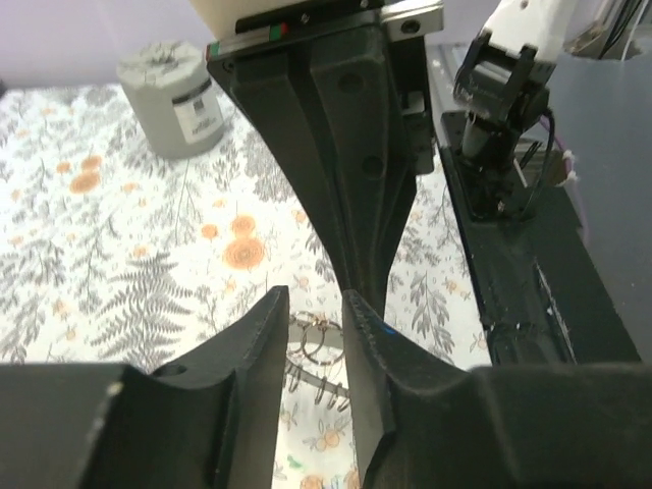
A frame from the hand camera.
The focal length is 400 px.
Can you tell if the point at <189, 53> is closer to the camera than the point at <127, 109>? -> yes
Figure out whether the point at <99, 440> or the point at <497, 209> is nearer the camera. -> Of the point at <497, 209> and the point at <99, 440>, the shallower in depth is the point at <99, 440>.
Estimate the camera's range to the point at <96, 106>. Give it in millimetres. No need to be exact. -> The point at <96, 106> has a depth from the camera of 642mm.
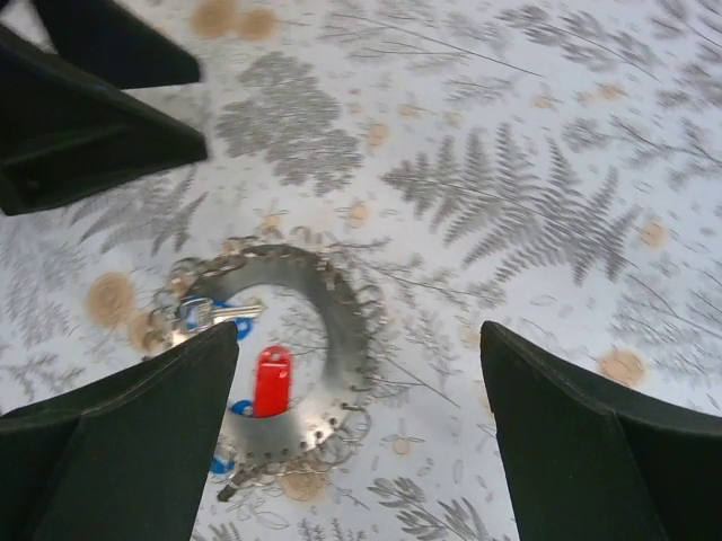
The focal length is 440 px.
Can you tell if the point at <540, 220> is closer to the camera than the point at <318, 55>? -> yes
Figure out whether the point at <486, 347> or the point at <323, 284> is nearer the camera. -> Of the point at <323, 284> and the point at <486, 347>, the shallower in depth is the point at <486, 347>.
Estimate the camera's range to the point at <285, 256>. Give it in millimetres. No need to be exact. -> The point at <285, 256> has a depth from the camera of 300mm.
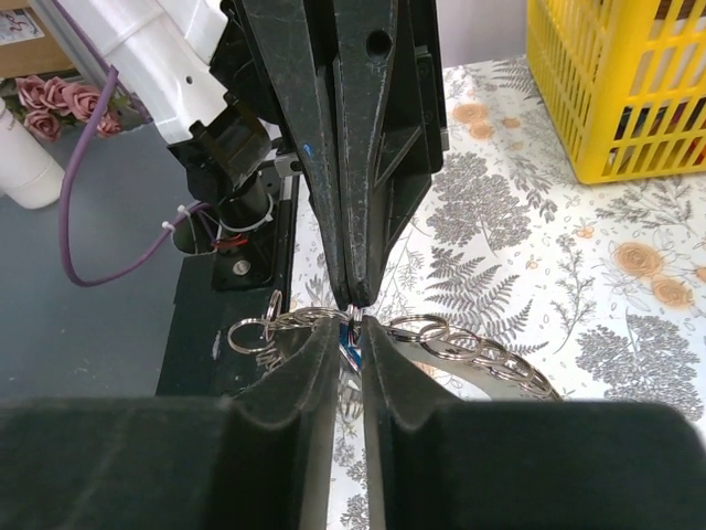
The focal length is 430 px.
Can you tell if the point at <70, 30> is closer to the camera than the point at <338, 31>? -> no
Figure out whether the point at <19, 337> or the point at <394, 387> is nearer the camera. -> Of the point at <394, 387> and the point at <19, 337>, the shallower in depth is the point at <394, 387>.
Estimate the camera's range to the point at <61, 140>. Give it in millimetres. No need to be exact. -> The point at <61, 140> has a depth from the camera of 708mm.
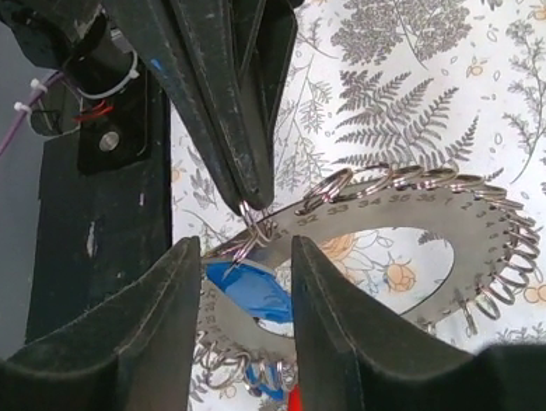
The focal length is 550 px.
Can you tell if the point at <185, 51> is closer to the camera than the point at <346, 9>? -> yes
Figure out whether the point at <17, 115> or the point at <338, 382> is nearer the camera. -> Of the point at <338, 382> and the point at <17, 115>, the shallower in depth is the point at <338, 382>.
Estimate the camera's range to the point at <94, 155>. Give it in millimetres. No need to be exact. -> The point at <94, 155> has a depth from the camera of 473mm.
